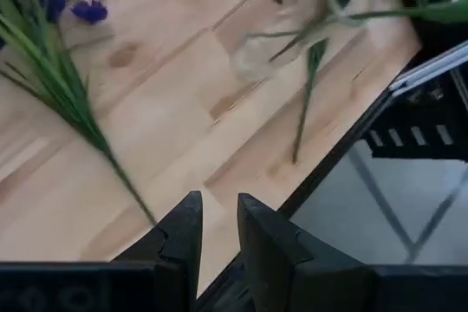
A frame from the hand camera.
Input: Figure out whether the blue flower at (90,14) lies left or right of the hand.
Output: My answer: left.
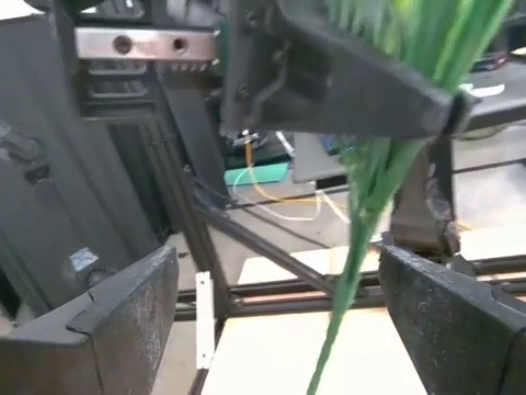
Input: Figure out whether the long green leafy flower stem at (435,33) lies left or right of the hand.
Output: My answer: right.
